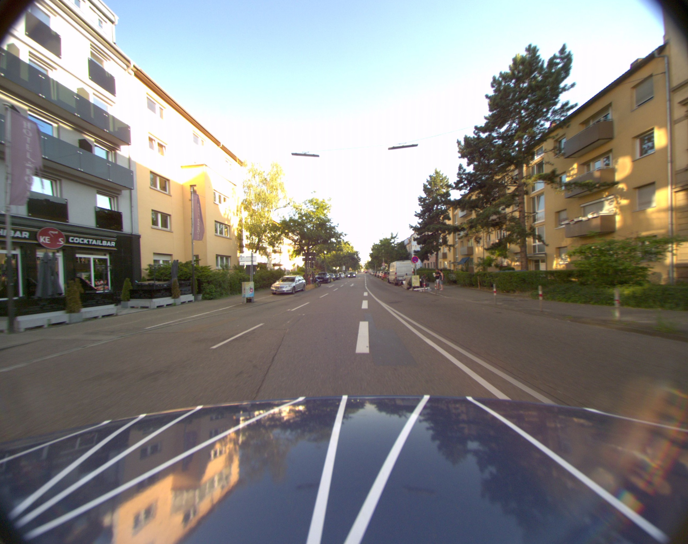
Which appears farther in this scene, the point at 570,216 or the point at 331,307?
the point at 570,216

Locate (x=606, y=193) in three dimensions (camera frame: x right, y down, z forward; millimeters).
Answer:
(15964, -4927, 14750)

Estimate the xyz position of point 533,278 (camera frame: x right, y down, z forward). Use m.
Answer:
(9.78, 0.18, 12.58)

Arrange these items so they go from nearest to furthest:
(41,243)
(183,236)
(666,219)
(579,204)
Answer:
(41,243) < (666,219) < (579,204) < (183,236)

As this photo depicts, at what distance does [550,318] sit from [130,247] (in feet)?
72.4

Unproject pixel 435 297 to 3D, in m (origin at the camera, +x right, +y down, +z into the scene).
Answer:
(5.71, 1.41, 15.30)

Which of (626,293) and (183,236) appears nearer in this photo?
(626,293)

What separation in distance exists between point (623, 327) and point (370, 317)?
6655mm

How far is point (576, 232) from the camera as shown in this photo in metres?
16.0

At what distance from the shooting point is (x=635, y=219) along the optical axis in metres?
13.2

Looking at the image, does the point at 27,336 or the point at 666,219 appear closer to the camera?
the point at 27,336

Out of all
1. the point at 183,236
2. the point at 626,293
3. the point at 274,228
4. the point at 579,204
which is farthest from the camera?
the point at 274,228

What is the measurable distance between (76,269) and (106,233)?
2568 millimetres

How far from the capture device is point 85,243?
42.1 feet

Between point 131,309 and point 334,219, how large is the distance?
18091mm

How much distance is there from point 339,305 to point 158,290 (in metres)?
9.62

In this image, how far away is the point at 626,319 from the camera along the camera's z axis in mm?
7321

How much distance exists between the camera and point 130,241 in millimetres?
15459

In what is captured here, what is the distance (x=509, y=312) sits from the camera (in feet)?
30.9

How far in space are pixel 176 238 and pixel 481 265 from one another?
31.5m

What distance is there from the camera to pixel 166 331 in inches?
330

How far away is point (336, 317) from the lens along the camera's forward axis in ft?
29.0

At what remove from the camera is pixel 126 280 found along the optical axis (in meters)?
15.1
